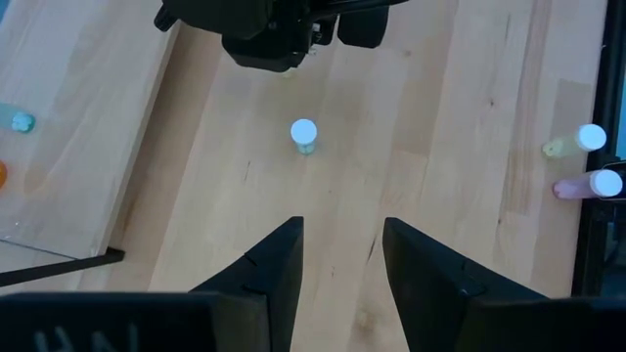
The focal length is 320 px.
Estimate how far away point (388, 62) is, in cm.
40.1
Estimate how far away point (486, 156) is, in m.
0.382
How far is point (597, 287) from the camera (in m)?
0.354
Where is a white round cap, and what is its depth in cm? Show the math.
Location: (604, 180)
Opposite edges: (606, 170), (606, 196)
Span in pixels = 196 - 170 = 26 px
True span: about 2.6 cm
Depth = focal length * true span / span in pixels = 320 * 2.6 / 26 = 32.0 cm
